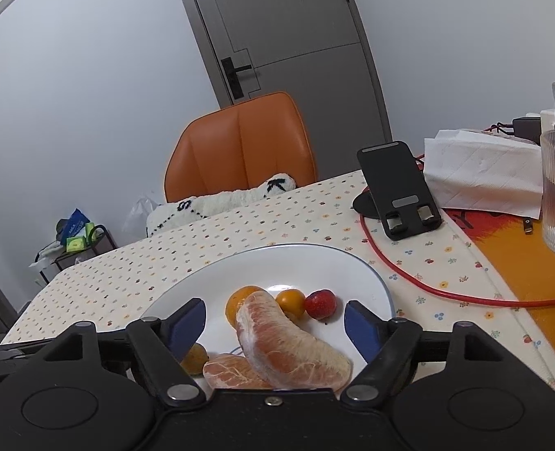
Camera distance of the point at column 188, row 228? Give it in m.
0.503 metres
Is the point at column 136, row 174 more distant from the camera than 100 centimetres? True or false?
true
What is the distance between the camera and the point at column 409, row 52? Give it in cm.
104.8 centimetres
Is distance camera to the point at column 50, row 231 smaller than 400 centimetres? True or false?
true
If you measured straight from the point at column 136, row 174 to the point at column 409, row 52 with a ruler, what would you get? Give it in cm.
158.8 centimetres
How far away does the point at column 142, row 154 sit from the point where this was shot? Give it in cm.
163.4 centimetres
